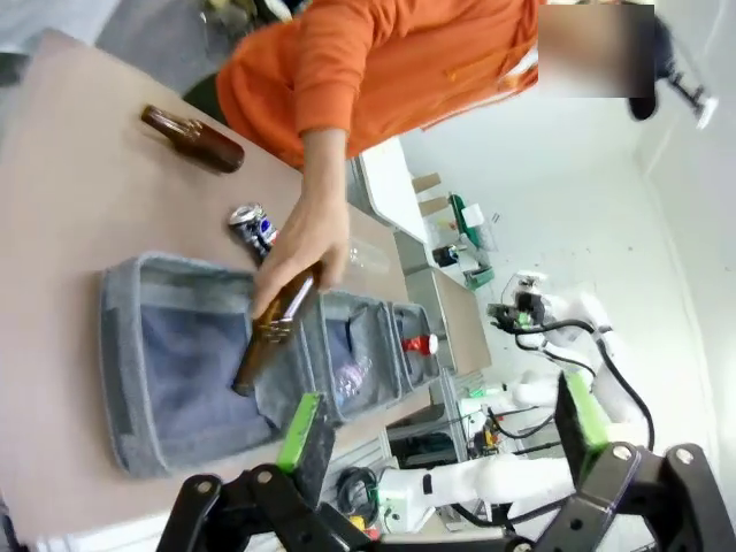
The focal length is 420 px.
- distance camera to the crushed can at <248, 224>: 0.63 m
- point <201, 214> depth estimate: 0.59 m
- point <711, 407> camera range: 2.82 m
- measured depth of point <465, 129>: 3.30 m
